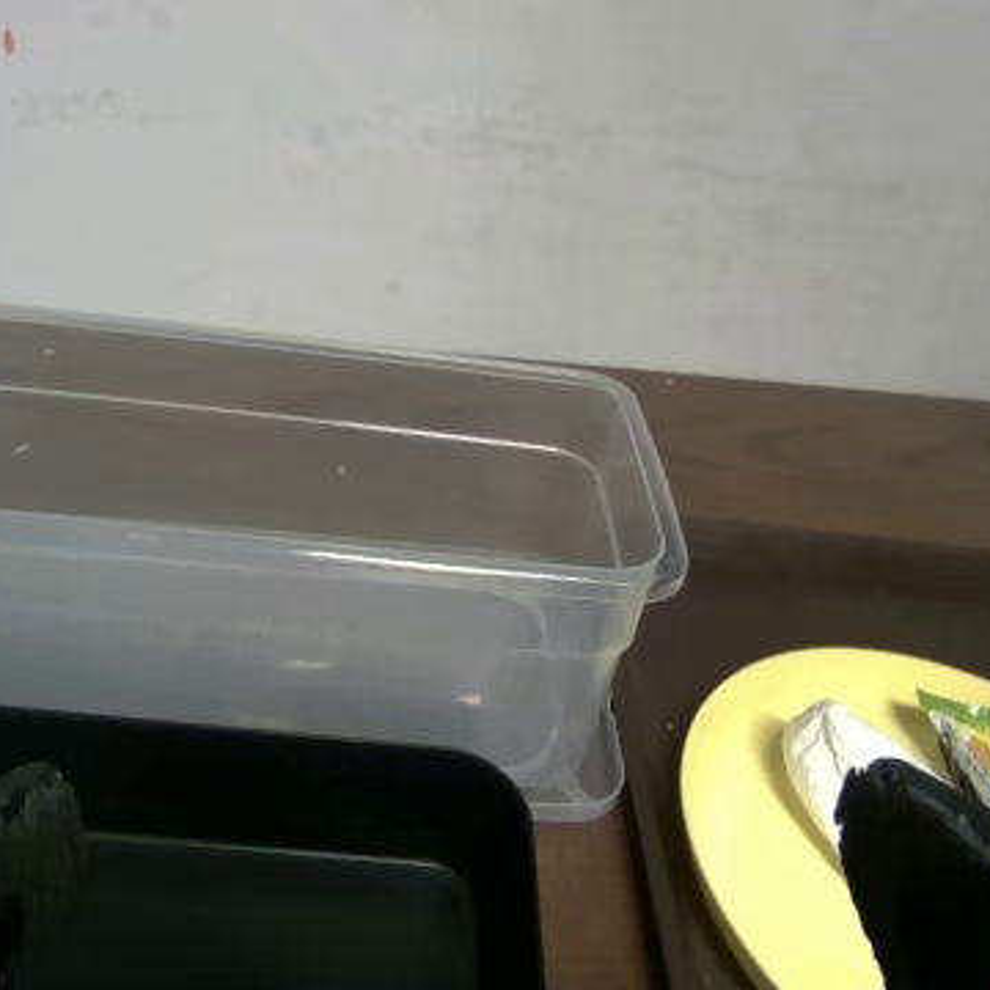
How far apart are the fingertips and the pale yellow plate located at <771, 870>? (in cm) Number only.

22.8

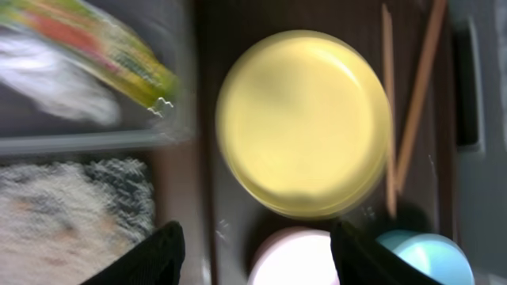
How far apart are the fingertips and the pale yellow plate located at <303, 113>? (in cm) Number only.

20.3

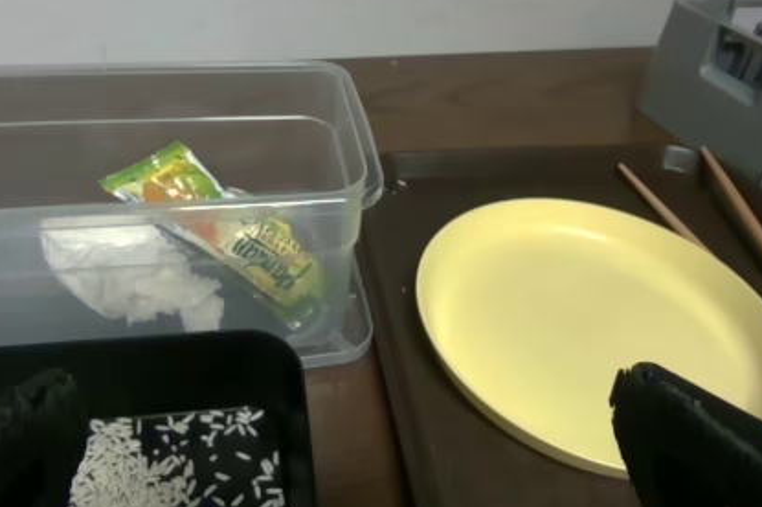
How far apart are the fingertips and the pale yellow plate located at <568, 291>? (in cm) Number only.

27.4

